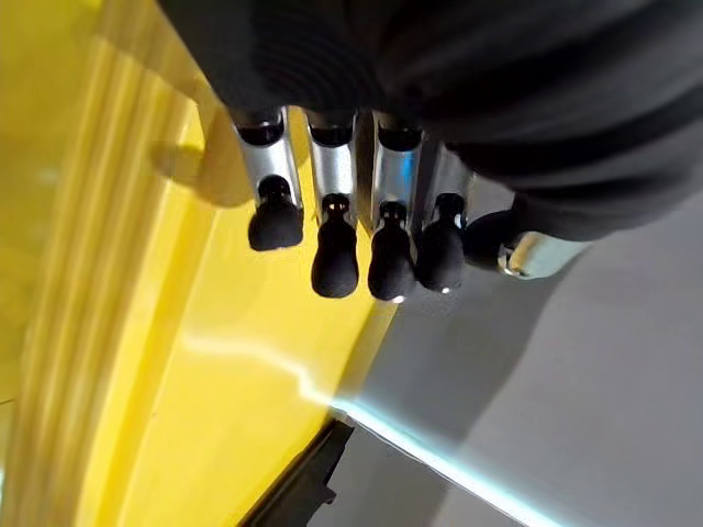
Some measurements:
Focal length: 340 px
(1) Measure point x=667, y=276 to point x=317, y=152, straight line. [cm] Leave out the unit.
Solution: 77.5
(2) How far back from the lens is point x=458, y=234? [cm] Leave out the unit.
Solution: 10.6
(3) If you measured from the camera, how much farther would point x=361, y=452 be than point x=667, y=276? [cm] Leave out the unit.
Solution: 29.0
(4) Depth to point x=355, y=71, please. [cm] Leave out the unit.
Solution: 6.2
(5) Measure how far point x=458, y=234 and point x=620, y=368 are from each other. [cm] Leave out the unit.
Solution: 75.0
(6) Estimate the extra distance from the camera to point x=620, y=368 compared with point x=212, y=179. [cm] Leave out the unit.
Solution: 52.4
